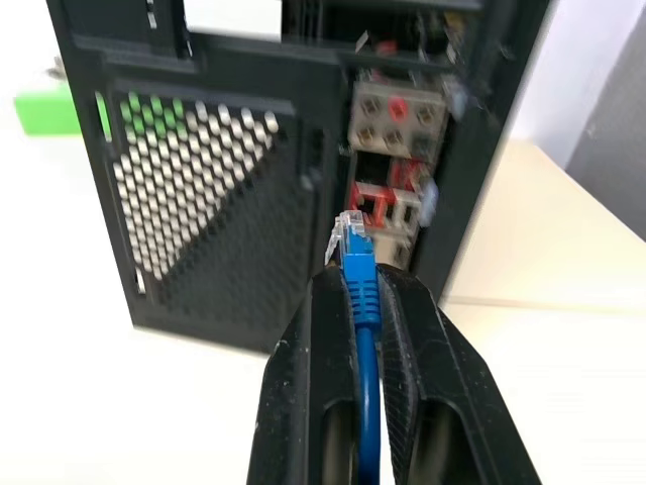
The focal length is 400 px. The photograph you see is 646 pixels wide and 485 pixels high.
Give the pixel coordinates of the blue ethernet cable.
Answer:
(360, 293)

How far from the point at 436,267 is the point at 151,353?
7.22 inches

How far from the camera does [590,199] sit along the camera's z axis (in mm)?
476

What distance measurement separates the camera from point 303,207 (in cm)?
19.0

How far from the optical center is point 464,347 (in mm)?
67

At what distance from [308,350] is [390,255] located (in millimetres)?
142

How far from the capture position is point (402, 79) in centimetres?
15.5

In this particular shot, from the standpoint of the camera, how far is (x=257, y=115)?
168 mm

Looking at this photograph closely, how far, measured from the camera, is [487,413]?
58mm

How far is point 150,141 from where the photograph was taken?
0.18m

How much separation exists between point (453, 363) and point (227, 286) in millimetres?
181

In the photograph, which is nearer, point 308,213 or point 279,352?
point 279,352

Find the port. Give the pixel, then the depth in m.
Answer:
(372, 205), 0.187 m

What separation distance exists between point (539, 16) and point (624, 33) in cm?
60.4

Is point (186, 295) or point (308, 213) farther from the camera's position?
point (186, 295)

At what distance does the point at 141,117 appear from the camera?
0.580ft

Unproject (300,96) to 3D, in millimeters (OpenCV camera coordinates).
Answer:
(-8, -58, 161)

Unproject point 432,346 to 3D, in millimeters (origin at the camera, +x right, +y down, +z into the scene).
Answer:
(18, 17, 65)

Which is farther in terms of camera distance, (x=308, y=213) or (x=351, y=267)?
(x=308, y=213)
